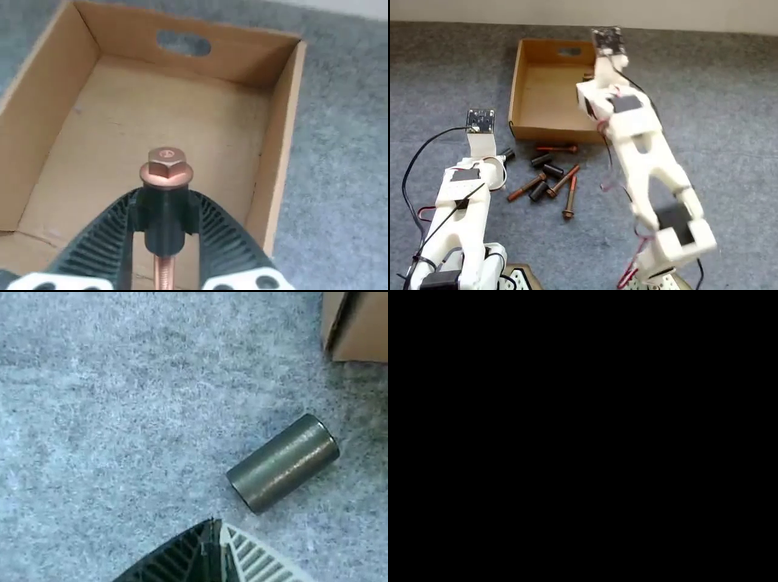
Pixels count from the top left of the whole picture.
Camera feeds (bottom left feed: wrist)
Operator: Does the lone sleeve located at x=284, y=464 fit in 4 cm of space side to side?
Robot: yep
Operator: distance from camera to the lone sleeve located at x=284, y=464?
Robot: 12.4 cm
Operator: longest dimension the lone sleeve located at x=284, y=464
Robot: 3.3 cm
